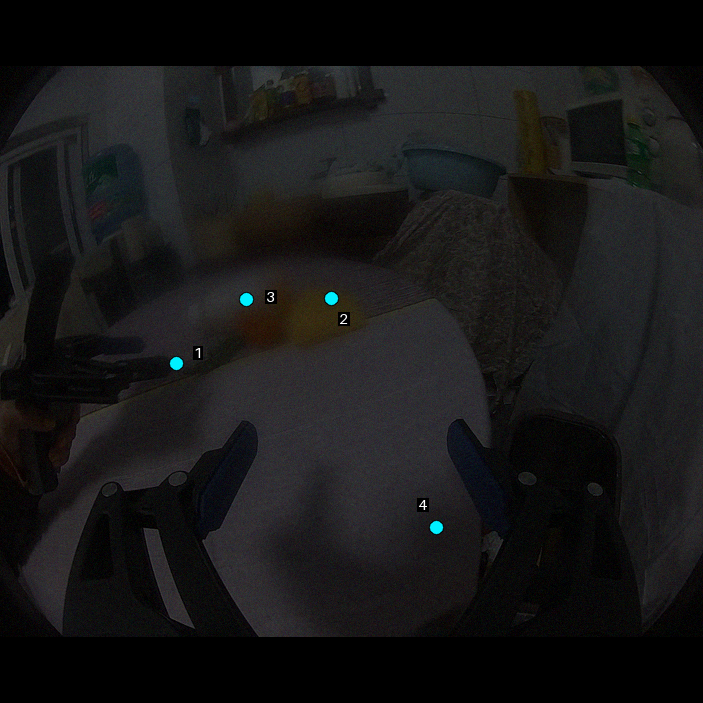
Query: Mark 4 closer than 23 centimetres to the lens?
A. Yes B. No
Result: A
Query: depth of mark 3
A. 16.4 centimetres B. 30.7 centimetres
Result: B
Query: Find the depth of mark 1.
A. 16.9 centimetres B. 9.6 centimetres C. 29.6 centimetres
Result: C
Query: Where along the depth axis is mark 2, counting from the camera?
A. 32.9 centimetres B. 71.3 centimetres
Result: A
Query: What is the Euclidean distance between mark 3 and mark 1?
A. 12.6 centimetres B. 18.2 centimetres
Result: A
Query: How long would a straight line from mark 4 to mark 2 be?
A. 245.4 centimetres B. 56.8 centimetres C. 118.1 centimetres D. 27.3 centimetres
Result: D
